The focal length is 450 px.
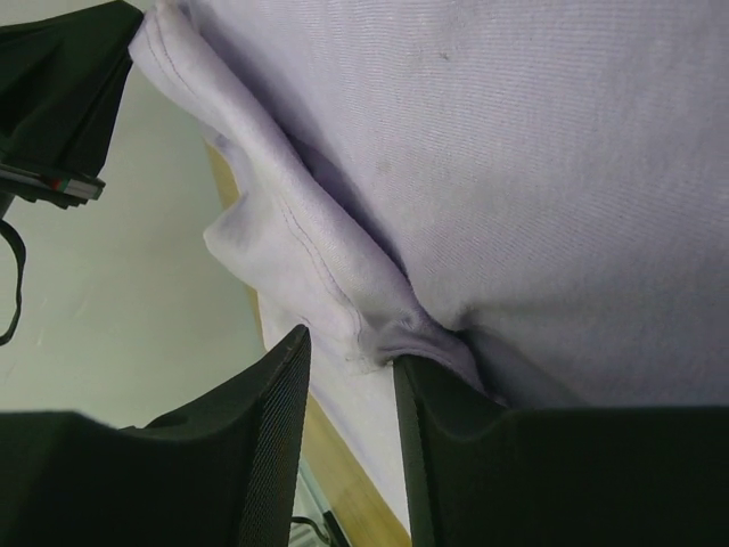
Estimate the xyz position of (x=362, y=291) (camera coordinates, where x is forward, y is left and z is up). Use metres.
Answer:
(0.133, 0.001, -0.005)

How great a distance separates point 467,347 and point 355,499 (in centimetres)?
25.9

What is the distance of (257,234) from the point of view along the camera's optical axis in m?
0.21

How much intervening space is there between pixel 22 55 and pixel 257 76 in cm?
10.4

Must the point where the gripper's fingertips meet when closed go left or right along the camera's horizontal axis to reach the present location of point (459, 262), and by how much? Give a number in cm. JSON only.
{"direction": "right", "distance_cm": 2.6}

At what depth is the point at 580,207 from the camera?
6.9cm

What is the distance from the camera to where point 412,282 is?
12.2 cm

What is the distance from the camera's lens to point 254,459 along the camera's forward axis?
0.08 meters

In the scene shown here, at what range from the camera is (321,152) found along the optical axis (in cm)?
15.3

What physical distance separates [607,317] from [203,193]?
0.47 m

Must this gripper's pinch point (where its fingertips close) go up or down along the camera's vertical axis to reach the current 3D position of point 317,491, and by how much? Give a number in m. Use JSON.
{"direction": "down", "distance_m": 0.237}

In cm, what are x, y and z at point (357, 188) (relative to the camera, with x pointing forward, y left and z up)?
(13.7, 0.3, 2.7)

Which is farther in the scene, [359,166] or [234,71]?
[234,71]

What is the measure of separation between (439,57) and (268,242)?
0.13m

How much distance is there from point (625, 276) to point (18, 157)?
0.22 metres

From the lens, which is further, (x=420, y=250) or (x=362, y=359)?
(x=362, y=359)

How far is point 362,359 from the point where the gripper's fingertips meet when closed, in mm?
12

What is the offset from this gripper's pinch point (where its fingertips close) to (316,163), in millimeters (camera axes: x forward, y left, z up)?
(12, 12, 60)

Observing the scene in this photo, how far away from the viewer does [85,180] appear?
217 millimetres

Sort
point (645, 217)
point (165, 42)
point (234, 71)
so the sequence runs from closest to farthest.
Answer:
point (645, 217), point (165, 42), point (234, 71)

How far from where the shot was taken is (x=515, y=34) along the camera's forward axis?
68 mm

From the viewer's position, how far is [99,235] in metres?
0.45

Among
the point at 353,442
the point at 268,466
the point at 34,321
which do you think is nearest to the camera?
the point at 268,466

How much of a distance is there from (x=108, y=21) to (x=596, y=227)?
217 millimetres

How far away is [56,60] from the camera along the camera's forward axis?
190 mm

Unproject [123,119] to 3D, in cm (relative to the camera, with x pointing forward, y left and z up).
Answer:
(41.8, 23.1, 14.8)

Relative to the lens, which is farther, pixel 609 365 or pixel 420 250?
pixel 420 250
